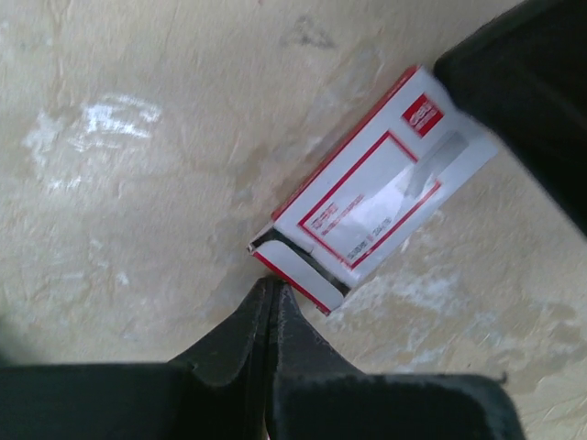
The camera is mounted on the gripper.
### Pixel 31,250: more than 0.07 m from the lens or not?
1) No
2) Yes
2)

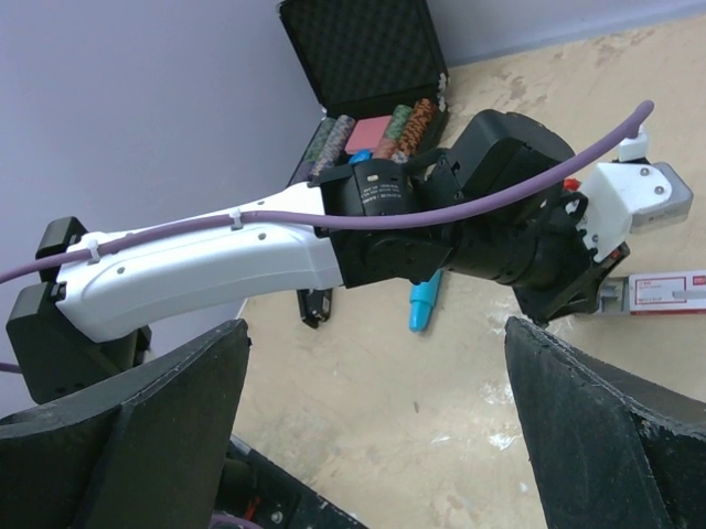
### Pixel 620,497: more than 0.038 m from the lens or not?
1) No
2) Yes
2)

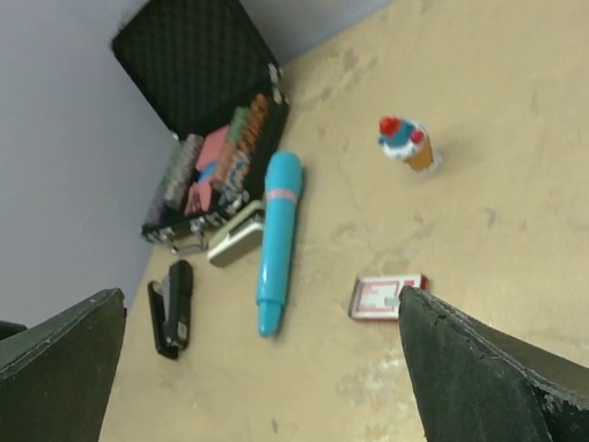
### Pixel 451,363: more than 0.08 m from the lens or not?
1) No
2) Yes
2)

